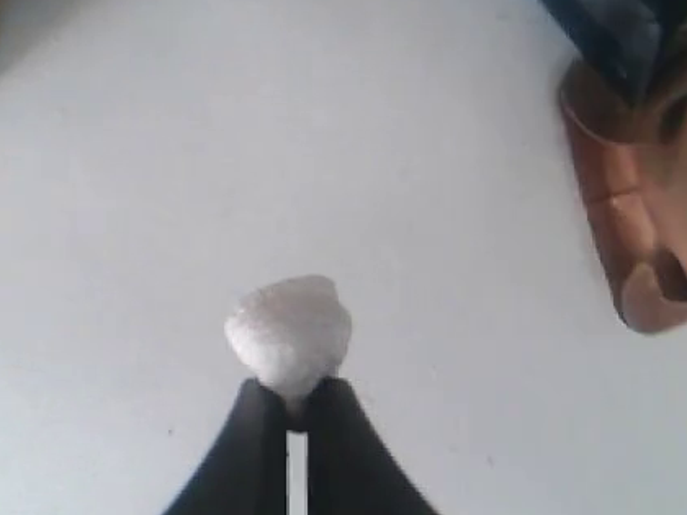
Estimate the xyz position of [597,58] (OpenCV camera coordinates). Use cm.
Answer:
(7.0, -5.5, 22.3)

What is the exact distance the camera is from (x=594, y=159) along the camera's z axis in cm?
22.6

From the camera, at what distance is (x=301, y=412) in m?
0.105

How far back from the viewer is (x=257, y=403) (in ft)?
0.350

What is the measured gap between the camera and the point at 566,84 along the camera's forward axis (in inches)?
8.91

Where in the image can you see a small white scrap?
(290,326)

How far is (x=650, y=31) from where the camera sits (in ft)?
0.690

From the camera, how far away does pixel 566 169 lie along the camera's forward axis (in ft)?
0.780

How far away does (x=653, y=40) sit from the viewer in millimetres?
211

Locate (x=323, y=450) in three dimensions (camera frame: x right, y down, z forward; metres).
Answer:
(-0.003, 0.023, 0.096)

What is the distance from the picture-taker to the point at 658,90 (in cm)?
21.0
